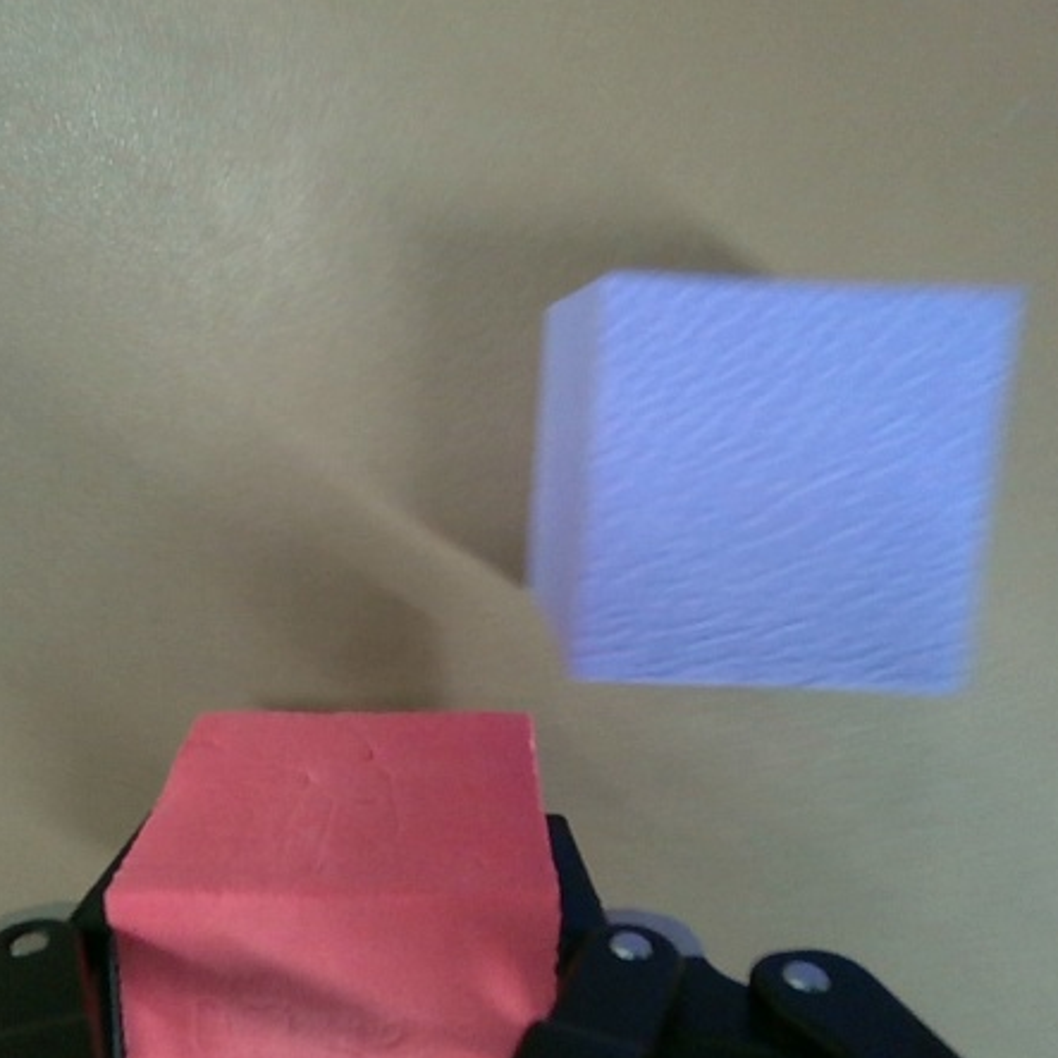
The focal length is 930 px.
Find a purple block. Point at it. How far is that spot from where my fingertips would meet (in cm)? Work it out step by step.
Where the fingertips would meet: at (355, 890), depth ≈ 16.4 cm
Purple block: at (765, 476), depth ≈ 13.4 cm
Ahead = object depth − fingertip depth = 13.4 − 16.4 = -3.0 cm
Right of the fingertips ≈ 6.1 cm
Down from the fingertips ≈ -7.2 cm
Distance = √(ahead² + right² + down²) = √((-3.0)² + 6.1² + (-7.2)²) = 9.9 cm
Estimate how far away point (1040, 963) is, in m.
0.213
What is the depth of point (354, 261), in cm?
18.8
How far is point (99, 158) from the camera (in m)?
0.185
